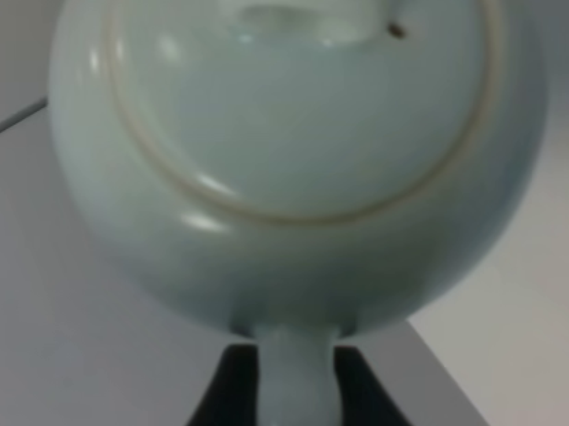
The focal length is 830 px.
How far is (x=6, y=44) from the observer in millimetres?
468

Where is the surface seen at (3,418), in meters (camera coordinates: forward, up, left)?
(0.430, -0.104, 0.142)

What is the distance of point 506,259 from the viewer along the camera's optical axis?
0.887ft

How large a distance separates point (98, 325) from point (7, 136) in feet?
0.38

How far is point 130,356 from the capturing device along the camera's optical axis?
0.47 meters

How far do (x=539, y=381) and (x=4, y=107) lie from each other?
12.60 inches

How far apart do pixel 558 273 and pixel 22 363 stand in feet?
0.96

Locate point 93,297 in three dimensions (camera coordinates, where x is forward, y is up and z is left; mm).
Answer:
(465, -47, 106)

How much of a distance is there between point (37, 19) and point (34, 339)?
0.590 feet

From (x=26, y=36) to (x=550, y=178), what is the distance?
335 mm

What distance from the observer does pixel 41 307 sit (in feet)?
1.49

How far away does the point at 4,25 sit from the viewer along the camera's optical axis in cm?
46.8

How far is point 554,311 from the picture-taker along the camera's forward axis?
0.879ft

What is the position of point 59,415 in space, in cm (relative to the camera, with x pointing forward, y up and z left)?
(44.2, -10.5, 11.7)

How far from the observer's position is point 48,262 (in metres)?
0.46

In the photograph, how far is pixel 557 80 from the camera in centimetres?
21.6

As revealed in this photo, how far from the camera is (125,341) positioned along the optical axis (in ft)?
1.53
